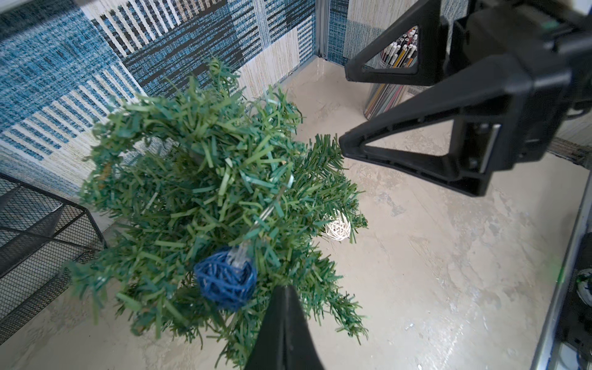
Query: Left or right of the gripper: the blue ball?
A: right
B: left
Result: B
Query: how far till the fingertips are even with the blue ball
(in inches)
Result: 0.3 inches.
